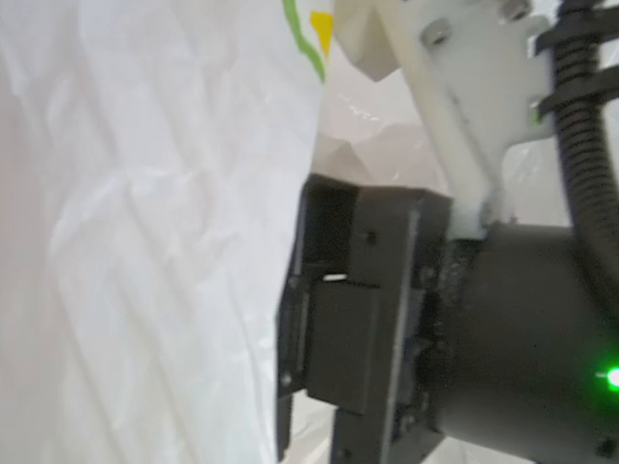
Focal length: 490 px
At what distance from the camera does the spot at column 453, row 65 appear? 143 mm
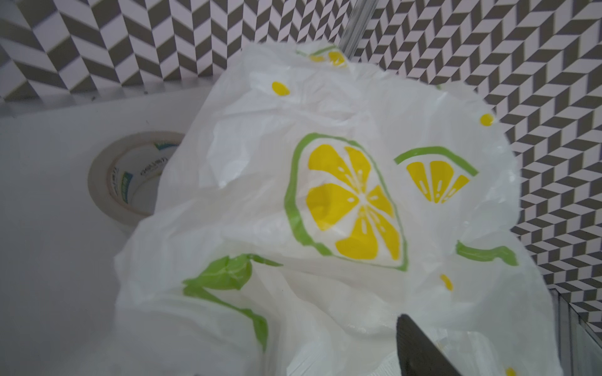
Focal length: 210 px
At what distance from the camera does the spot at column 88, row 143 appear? 226 mm
